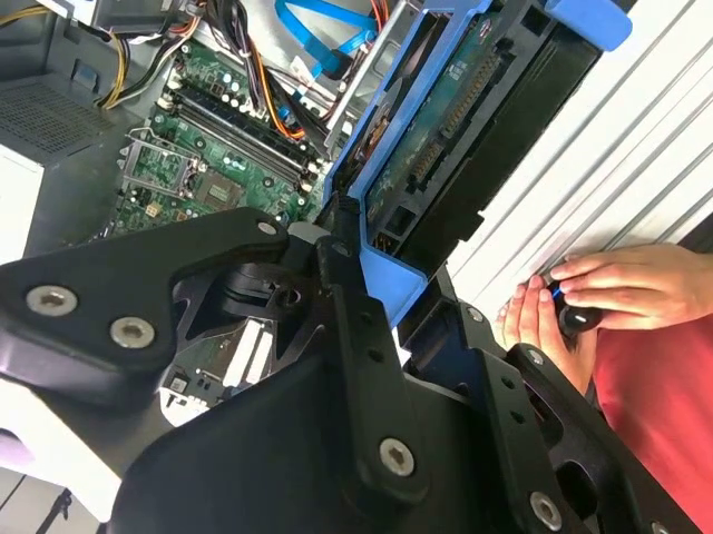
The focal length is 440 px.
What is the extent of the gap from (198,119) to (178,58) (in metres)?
0.054

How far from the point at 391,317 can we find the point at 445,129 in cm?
5.4

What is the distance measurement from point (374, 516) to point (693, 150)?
517mm

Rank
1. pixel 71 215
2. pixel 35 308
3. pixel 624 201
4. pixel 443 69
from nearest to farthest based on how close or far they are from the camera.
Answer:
pixel 35 308
pixel 443 69
pixel 71 215
pixel 624 201

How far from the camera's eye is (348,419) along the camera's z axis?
0.213 feet

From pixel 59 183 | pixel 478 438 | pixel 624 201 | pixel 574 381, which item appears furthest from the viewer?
pixel 574 381

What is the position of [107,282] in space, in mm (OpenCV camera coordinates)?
(-40, 3, 71)

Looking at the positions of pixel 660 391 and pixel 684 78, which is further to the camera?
pixel 660 391

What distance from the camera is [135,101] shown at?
427 millimetres

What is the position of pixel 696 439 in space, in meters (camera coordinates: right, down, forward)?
(0.439, 0.225, 0.560)

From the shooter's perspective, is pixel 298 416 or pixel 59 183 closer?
pixel 298 416

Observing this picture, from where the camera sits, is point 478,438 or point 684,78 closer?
point 478,438

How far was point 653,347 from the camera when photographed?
0.646m

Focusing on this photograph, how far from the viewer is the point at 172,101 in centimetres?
40.3

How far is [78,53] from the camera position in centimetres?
40.8

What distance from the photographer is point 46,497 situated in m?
1.395

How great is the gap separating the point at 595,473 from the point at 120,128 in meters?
0.440

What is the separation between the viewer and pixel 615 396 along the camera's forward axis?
2.293 ft

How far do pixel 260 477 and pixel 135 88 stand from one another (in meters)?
0.437

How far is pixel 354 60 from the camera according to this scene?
34.1 cm

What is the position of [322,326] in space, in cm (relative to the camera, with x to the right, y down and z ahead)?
(-0.7, 1.3, 9.1)

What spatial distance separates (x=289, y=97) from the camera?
0.362 meters

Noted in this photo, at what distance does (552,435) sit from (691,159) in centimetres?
46.0
